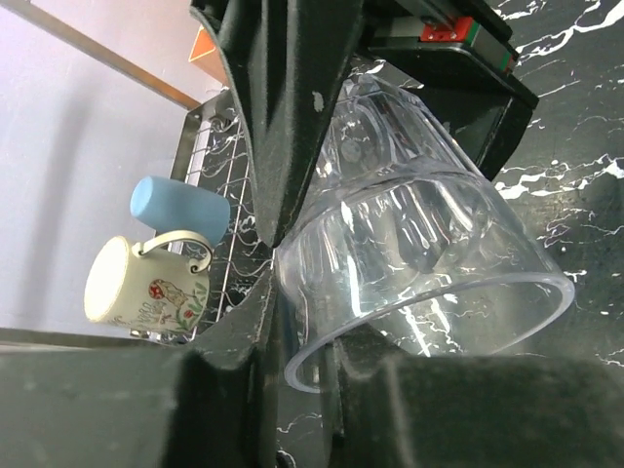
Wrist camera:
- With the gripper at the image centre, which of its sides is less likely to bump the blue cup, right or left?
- right
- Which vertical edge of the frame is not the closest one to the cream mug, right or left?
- right
